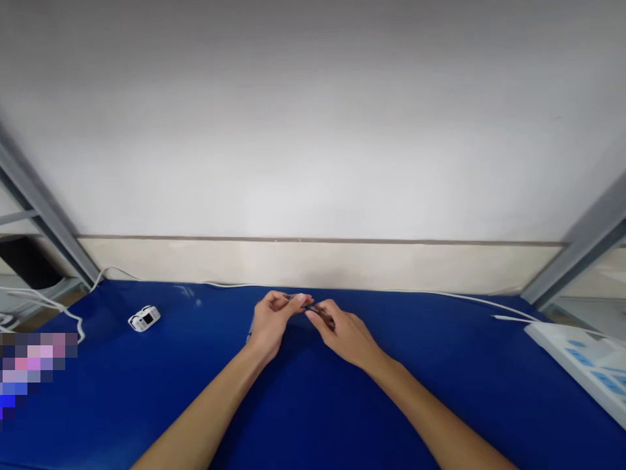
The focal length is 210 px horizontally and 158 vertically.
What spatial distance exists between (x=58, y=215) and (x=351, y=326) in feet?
2.402

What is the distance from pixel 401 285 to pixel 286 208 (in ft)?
1.263

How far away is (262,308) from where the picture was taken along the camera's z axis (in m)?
0.384

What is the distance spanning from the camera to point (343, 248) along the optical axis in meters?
0.497

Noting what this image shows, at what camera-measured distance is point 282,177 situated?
18.25 inches

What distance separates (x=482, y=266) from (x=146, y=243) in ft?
2.667

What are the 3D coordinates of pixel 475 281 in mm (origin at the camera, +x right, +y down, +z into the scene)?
(380, 148, 586)

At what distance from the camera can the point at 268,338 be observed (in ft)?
1.112

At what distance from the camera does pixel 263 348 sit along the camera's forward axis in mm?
328

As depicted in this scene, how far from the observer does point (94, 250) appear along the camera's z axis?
1.574 feet

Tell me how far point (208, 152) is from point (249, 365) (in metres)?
0.540

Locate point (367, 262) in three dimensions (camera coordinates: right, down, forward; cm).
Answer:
(12.2, 8.4, 52.7)

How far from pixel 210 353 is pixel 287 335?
310 millimetres

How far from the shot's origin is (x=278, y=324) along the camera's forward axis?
0.360m

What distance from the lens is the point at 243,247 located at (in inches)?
19.03

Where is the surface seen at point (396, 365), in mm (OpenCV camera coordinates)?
(122, 263, 356)

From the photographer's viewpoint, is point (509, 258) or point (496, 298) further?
point (496, 298)

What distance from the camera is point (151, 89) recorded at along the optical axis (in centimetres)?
37.2

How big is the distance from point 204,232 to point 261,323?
291mm
